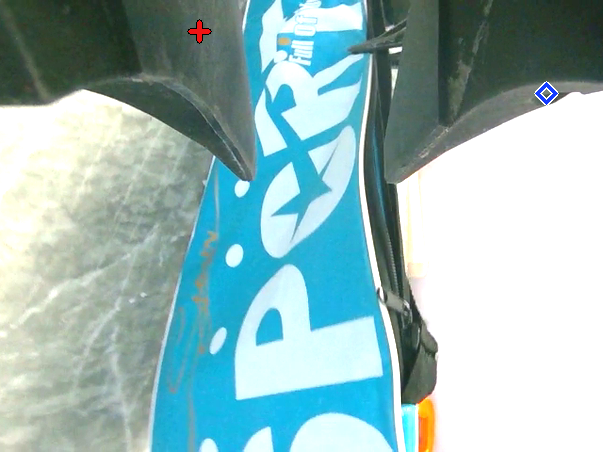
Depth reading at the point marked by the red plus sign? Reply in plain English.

The camera sees the point marked by the red plus sign at a depth of 6.9 centimeters.

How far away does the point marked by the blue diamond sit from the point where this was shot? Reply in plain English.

From the lens, the point marked by the blue diamond is about 6.8 centimeters away.

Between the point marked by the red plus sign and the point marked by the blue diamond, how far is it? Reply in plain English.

The straight-line distance between the point marked by the blue diamond and the point marked by the red plus sign is 5.9 centimeters.

